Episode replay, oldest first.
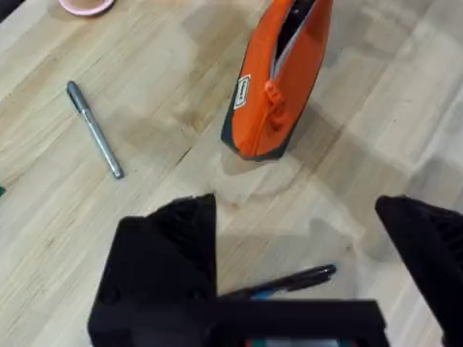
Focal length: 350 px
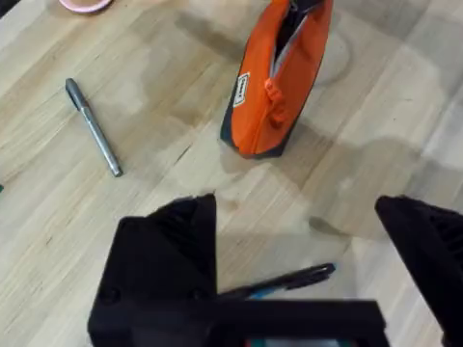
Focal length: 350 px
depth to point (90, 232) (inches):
15.0
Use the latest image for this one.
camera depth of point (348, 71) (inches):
17.9
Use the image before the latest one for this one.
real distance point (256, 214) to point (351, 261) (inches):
4.5
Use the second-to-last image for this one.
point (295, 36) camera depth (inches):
13.8
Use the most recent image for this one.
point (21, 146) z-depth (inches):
16.0
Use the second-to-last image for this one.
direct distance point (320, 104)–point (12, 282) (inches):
15.9
